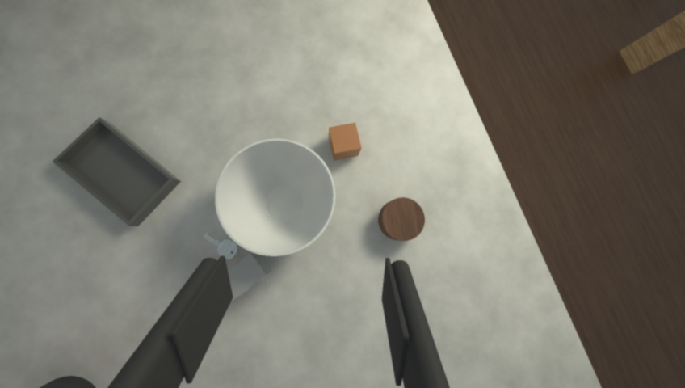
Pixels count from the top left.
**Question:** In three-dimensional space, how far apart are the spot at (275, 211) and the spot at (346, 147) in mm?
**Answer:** 138 mm

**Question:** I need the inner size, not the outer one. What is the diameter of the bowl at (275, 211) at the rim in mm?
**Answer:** 136 mm

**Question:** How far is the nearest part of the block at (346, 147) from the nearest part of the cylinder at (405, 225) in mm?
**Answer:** 84 mm

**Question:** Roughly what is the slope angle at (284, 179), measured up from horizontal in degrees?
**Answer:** 40 degrees

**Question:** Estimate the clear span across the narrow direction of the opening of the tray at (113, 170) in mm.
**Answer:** 74 mm

